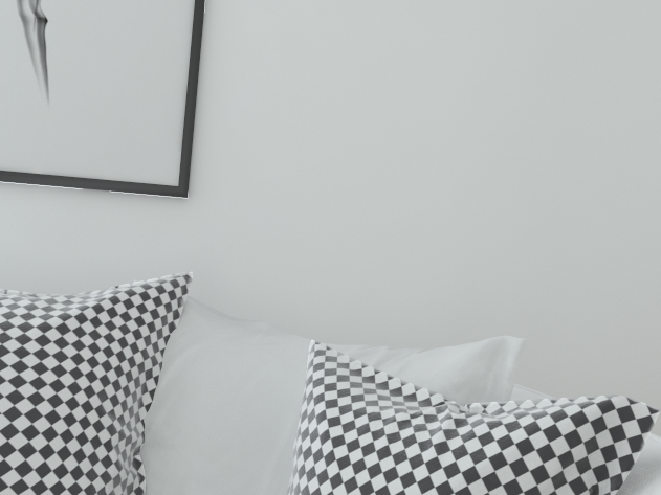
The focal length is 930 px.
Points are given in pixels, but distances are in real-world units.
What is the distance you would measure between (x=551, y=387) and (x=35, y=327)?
1047mm

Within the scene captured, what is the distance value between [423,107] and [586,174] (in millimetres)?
362

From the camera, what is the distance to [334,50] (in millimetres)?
1800

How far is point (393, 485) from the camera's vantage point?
96cm

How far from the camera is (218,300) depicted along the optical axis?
1.76 m

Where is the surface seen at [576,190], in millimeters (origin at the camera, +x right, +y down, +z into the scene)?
(499, -115, 1869)

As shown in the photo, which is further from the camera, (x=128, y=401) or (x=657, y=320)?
(x=657, y=320)

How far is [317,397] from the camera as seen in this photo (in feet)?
3.59

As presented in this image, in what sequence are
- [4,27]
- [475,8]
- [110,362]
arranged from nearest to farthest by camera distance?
[110,362] < [4,27] < [475,8]

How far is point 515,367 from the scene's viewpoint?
3.90ft

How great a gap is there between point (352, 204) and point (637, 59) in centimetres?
67

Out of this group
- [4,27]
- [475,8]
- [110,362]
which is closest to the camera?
[110,362]

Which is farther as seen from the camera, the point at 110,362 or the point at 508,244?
the point at 508,244

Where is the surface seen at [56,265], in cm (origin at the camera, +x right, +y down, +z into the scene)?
(-50, 3, 172)

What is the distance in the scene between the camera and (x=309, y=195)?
1788 millimetres

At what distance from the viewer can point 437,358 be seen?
1233 millimetres

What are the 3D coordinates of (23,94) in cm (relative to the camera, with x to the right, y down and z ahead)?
(-56, -28, 170)

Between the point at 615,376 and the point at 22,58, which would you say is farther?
the point at 615,376

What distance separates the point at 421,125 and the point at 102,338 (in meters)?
0.83

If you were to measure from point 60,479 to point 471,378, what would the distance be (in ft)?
1.71

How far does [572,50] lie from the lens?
6.15 feet

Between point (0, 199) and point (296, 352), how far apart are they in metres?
0.71

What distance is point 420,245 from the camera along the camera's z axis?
5.97 ft
